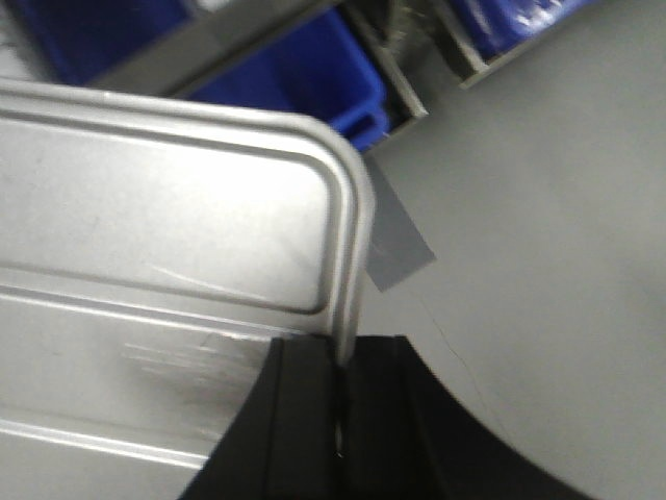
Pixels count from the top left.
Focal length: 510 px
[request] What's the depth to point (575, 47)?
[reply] 45.3 inches.
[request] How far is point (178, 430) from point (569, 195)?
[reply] 41.8 inches.
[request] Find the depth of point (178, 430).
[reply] 5.6 inches.
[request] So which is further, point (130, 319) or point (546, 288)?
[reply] Point (546, 288).
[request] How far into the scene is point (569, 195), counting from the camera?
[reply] 41.5 inches.
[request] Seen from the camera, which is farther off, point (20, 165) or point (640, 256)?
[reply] Point (640, 256).
